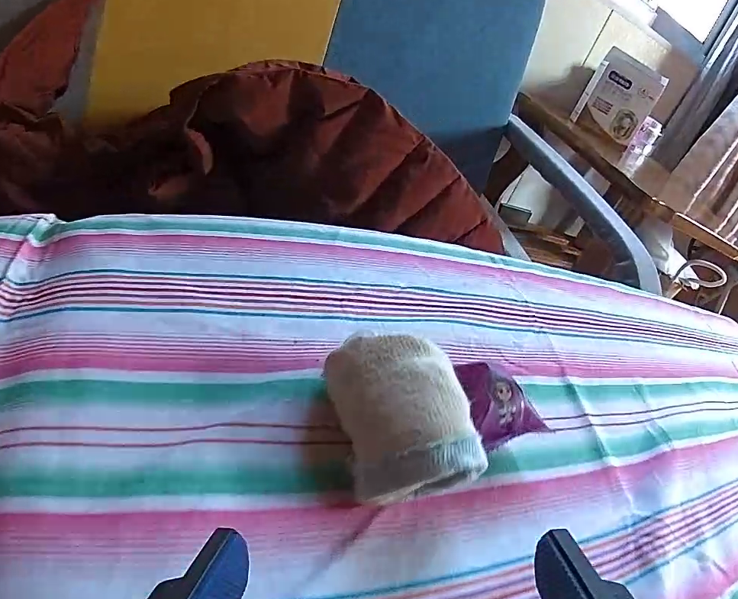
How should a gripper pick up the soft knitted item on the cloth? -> Close the fingers gently around its sides and lift it straight up, since it is soft and squashes easily.
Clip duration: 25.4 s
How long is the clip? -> 25.4 s
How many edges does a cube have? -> Twelve edges
For this image, determine the depth of the small purple packet at pixel <504, 404>. Roughly is fine. -> 211 millimetres.
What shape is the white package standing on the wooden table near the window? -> It is a rectangular box.
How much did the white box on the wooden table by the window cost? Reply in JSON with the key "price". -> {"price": "can't tell from the photo"}
